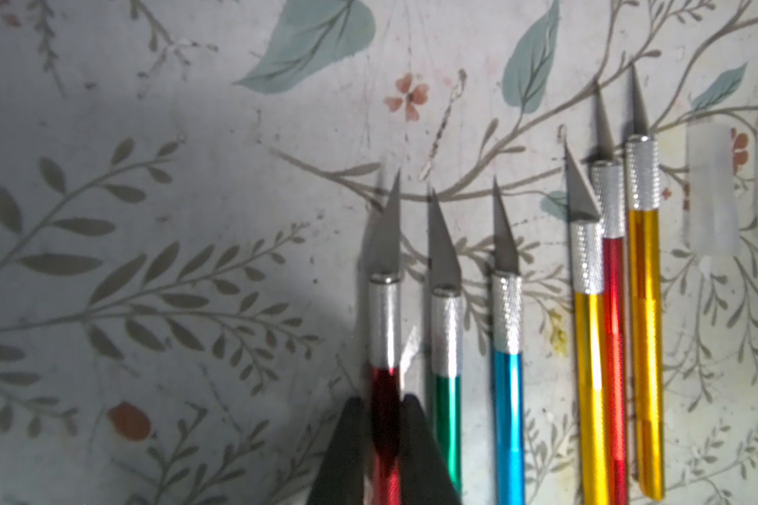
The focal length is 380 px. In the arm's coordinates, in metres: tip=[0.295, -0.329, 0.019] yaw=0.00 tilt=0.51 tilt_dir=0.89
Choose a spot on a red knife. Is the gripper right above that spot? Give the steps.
Red knife: pixel (384, 319)
Where the gripper would land: (378, 413)
Error right in the picture ≈ 0.001 m
Error up in the picture ≈ 0.023 m
Picture right, in the arm's axes = (cos(yaw), sin(yaw)) = (cos(0.00), sin(0.00)) = (1.000, 0.000)
Picture up, in the arm's axes = (-sin(yaw), cos(yaw)) = (0.000, 1.000)
Move = error right * picture right + error up * picture up = 0.001 * (1.000, 0.000) + 0.023 * (0.000, 1.000) = (0.001, 0.023) m
New position = tip + move = (0.295, -0.329) + (0.001, 0.023) = (0.296, -0.306) m
Distance to move = sqrt(0.001^2 + 0.023^2) = 0.023 m
Lined up (within 0.02 m)? 0.023 >= 0.02, so no
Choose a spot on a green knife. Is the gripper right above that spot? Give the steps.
Green knife: pixel (446, 387)
Where the gripper would land: (378, 413)
Error right in the picture ≈ 0.017 m
Error up in the picture ≈ 0.005 m
Picture right, in the arm's axes = (cos(yaw), sin(yaw)) = (cos(0.00), sin(0.00)) = (1.000, 0.000)
Picture up, in the arm's axes = (-sin(yaw), cos(yaw)) = (0.000, 1.000)
Move = error right * picture right + error up * picture up = 0.017 * (1.000, 0.000) + 0.005 * (0.000, 1.000) = (0.017, 0.005) m
New position = tip + move = (0.295, -0.329) + (0.017, 0.005) = (0.312, -0.324) m
Distance to move = sqrt(0.017^2 + 0.005^2) = 0.018 m
Lined up (within 0.02 m)? 0.018 < 0.02, so yes
